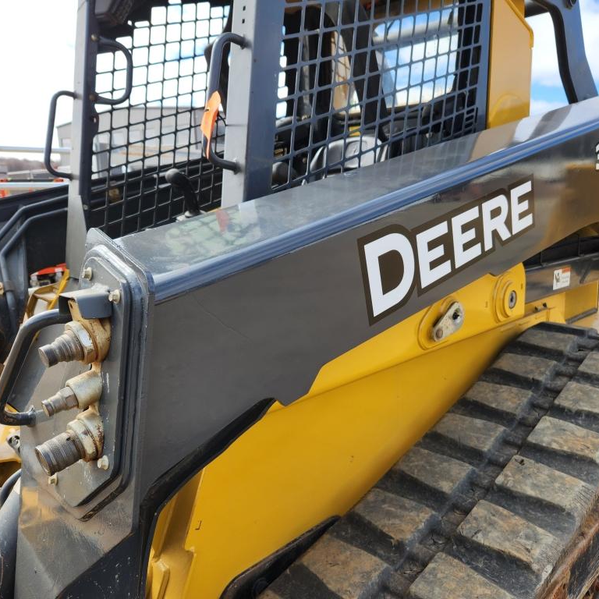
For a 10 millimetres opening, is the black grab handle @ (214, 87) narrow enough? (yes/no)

no

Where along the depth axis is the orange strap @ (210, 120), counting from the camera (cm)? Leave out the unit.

201.4

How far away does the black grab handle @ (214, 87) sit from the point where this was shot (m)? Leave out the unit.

1.960

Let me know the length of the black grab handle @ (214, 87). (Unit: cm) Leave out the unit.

29.9

